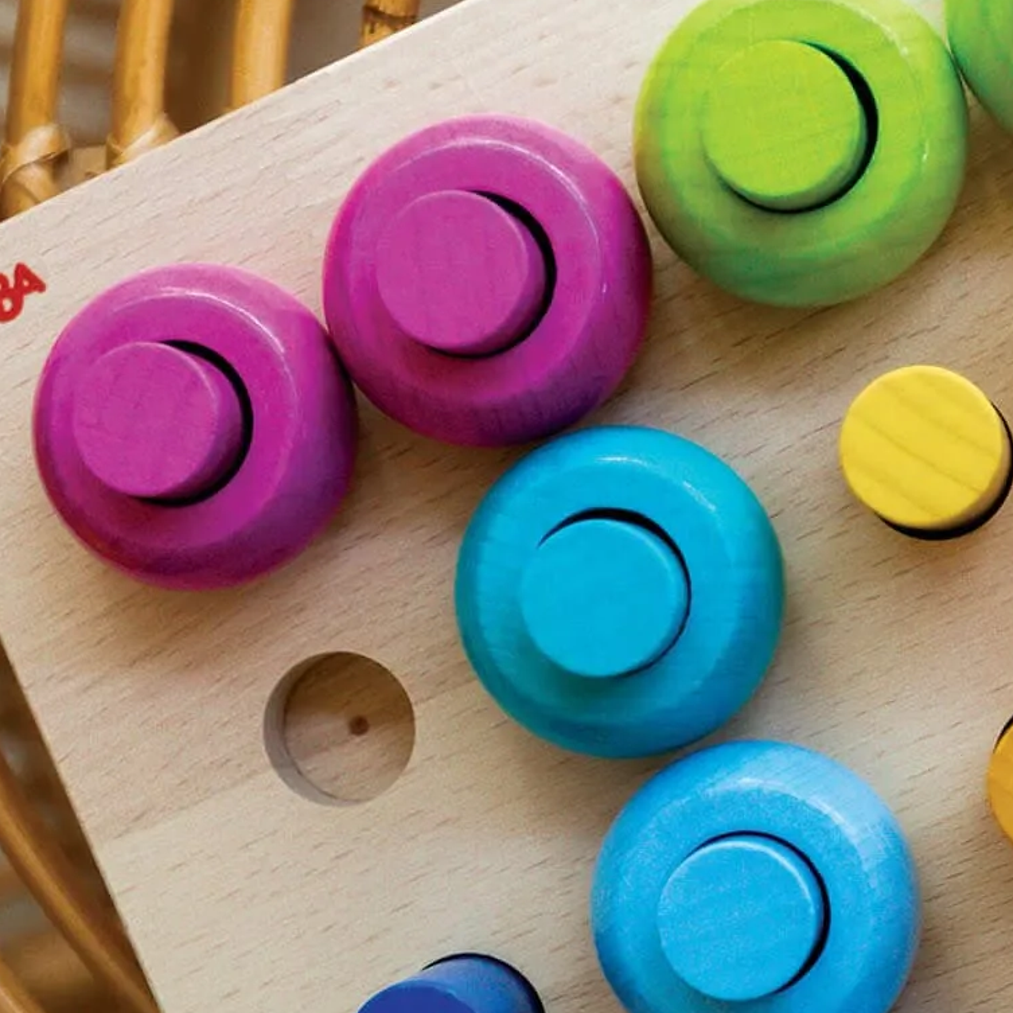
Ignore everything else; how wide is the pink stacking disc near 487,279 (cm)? roughly 4.5 centimetres
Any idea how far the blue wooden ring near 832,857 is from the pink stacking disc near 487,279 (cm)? roughly 8.9 centimetres
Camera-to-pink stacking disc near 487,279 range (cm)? roughly 46.5 centimetres
